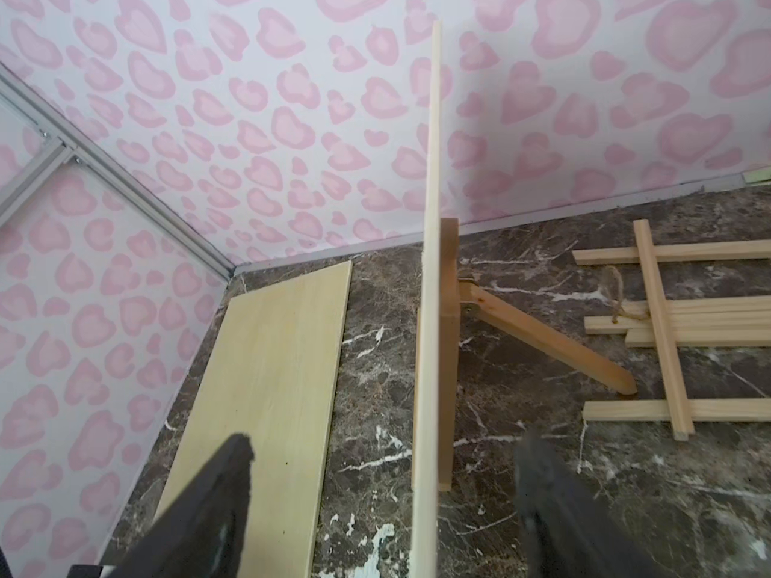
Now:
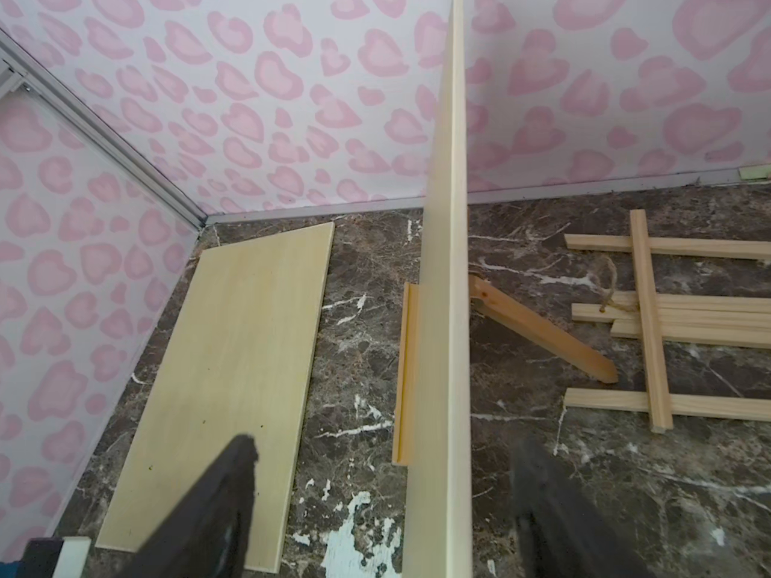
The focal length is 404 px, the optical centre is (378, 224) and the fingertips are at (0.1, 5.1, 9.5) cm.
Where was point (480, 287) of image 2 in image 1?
[476, 294]
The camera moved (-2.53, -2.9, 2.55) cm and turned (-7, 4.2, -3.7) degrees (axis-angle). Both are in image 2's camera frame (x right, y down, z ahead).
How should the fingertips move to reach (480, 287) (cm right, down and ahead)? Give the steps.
Match in image 1: (476, 294)
Lens distortion: small
Without the rotation = (476, 294) rotated by (7, -4.2, 3.7) degrees = (441, 248)
Parallax in x = 441 - 480 = -39 px
Pixels from centre = 441 - 378 = 63 px
Depth = (focal length * move right - pixels from centre * move ahead) / parallax = (404 * (-2.53) - 63 * 2.55) / (-39) = (-1022.12 - 160.65) / (-39) = -1182.77 / (-39) = 30.3 cm
Right of the camera ~ 7.7 cm
Down from the camera ~ 4.4 cm
From the fingertips = (right, down, depth) - fingertips = (7.7, 4.4, 30.3) - (0.1, 5.1, 9.5) = (7.6, -0.7, 20.8) cm
Is that point where the fingertips would close? no
